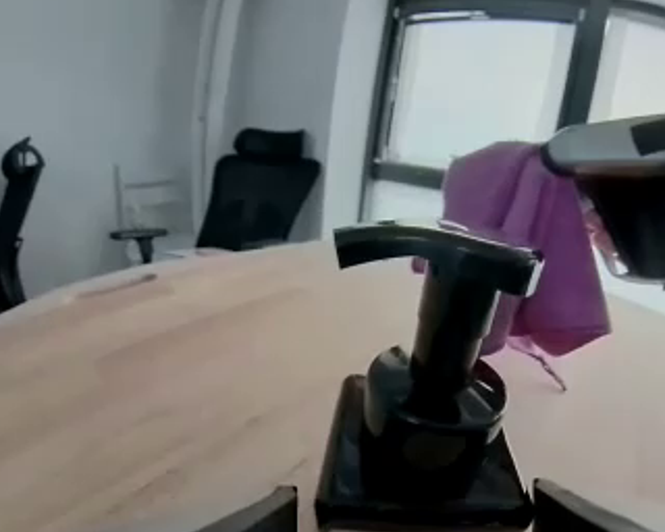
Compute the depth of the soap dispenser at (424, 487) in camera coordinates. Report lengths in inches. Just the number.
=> 3.1
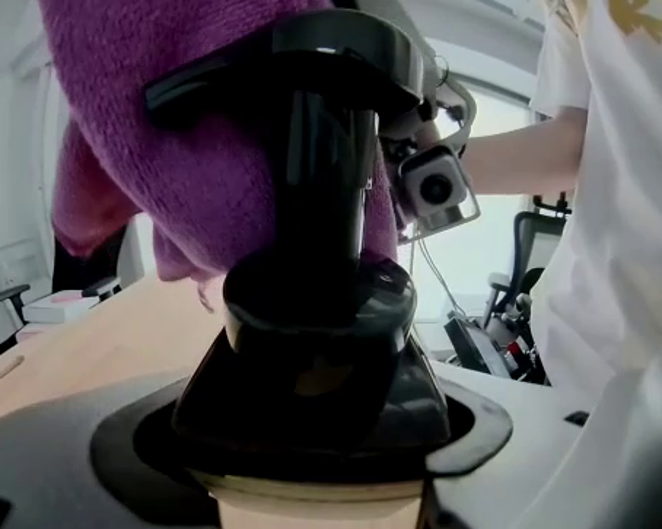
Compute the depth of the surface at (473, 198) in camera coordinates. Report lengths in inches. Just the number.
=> 4.8
